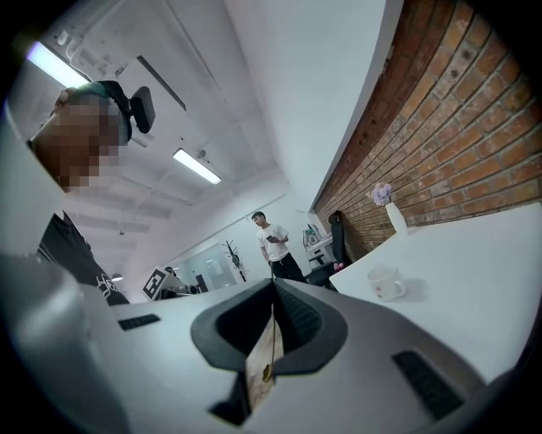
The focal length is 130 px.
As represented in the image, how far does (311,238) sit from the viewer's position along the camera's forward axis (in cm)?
245.4

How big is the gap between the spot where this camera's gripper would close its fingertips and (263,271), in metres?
3.211

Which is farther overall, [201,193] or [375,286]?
[201,193]

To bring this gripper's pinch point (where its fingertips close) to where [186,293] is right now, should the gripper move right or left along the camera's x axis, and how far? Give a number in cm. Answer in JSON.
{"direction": "left", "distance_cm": 17.0}

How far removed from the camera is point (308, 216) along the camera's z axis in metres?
3.059

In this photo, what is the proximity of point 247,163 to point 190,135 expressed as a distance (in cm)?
157.1

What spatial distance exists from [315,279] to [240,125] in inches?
110.73

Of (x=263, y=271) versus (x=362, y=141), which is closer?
(x=362, y=141)

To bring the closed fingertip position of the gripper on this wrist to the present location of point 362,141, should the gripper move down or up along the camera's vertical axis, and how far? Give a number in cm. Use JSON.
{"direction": "up", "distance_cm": 55.7}

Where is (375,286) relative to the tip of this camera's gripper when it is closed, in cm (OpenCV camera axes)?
(31.4, 14.7, 18.6)

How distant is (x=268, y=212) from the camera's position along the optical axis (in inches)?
130.56

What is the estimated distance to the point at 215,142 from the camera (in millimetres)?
2148

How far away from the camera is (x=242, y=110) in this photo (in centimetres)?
174.7

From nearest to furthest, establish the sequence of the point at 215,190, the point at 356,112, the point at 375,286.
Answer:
the point at 375,286 → the point at 356,112 → the point at 215,190

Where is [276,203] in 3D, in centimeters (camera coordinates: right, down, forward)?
(10.6, -41.7, 331.9)

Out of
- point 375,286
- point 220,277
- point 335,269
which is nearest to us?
point 375,286

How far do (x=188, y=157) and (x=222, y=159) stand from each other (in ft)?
3.305

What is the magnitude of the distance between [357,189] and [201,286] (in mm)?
4450

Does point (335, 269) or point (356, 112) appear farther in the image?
point (335, 269)

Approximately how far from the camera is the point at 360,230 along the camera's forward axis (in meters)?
1.290

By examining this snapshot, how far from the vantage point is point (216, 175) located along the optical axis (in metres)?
2.506

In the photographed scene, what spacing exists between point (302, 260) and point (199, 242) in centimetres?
300.8

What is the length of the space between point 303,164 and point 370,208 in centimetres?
101.1

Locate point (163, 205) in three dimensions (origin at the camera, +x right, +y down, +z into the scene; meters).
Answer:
(-3.424, -0.419, 3.261)

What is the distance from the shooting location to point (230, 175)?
3.280 m

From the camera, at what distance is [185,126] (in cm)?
157.8

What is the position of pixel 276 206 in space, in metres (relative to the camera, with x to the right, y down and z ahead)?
(0.105, -0.326, 3.304)
